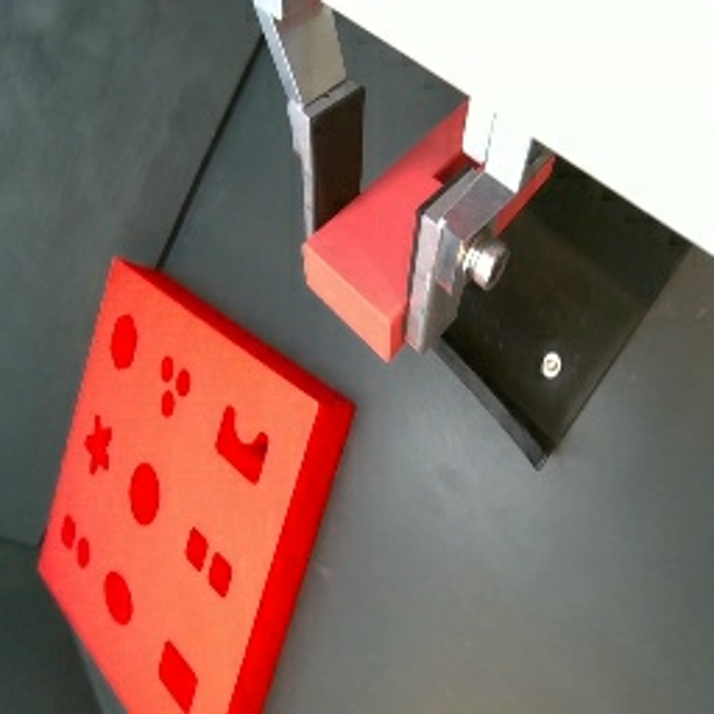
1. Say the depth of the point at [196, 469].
Approx. 30.9 cm
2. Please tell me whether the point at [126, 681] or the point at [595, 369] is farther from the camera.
The point at [126, 681]
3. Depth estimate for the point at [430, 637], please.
Approx. 27.3 cm
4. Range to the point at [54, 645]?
Approx. 43.0 cm
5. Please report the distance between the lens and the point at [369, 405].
Approx. 30.3 cm
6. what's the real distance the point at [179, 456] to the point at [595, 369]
Approx. 27.3 cm
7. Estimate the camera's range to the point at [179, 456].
Approx. 31.7 cm
